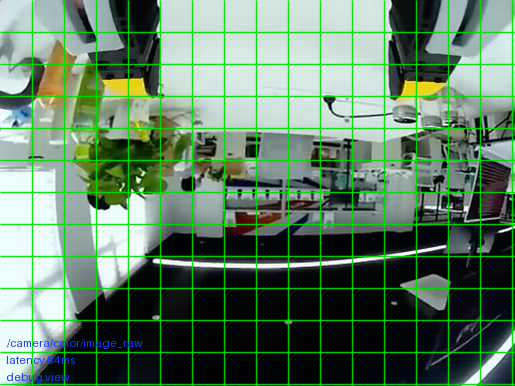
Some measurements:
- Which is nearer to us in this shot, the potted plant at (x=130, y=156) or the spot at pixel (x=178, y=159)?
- the potted plant at (x=130, y=156)
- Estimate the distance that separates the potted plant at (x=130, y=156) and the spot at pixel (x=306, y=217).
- about 17.0 ft
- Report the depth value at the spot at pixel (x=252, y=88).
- about 1.9 ft
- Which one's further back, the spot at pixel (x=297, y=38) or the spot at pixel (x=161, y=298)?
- the spot at pixel (x=161, y=298)
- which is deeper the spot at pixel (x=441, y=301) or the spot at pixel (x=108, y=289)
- the spot at pixel (x=108, y=289)
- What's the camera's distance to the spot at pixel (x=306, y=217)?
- about 17.9 ft
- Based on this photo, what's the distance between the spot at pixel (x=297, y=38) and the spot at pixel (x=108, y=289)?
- about 11.6 ft
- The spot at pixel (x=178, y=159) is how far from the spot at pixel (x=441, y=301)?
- about 11.0 ft
